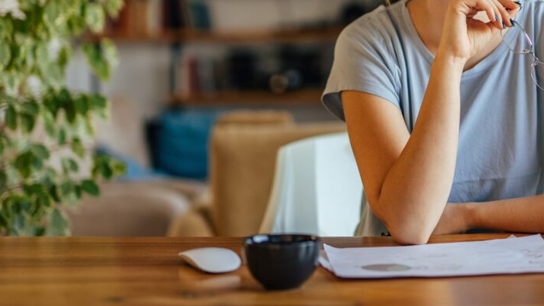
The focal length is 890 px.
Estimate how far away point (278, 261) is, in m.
0.949
